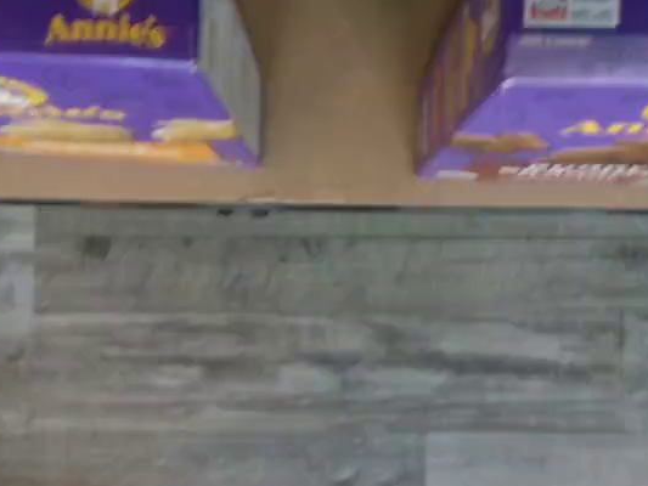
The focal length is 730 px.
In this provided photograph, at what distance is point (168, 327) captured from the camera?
1.527 feet

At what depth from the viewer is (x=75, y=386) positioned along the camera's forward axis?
0.464m

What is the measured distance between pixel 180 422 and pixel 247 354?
6.0 cm

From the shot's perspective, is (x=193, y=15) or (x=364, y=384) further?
(x=364, y=384)

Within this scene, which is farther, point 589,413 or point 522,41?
point 589,413

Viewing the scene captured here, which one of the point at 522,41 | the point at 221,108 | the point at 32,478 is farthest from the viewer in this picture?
the point at 32,478

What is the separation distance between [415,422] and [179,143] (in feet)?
0.807

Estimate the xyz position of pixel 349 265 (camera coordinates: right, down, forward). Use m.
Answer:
(0.016, 0.014, 0.467)

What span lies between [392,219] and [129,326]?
18.0 centimetres

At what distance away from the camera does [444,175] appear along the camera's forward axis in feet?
1.234

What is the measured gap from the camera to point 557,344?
18.30 inches

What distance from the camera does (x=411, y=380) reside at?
46.4cm

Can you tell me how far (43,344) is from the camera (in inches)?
18.31

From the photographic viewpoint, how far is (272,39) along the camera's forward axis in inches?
15.71

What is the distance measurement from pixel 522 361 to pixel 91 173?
0.283 m

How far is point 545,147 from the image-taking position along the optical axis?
0.945 feet

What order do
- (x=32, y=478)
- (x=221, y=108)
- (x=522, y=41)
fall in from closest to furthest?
(x=522, y=41) < (x=221, y=108) < (x=32, y=478)

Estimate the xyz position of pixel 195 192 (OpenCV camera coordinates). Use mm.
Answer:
(-70, -27, 399)

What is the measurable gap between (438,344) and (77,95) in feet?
0.978

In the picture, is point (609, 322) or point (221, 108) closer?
point (221, 108)

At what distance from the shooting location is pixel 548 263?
0.467 meters

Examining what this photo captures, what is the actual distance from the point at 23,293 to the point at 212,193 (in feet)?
0.509

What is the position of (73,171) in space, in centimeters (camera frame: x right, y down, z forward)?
(-13.3, -3.8, 39.6)
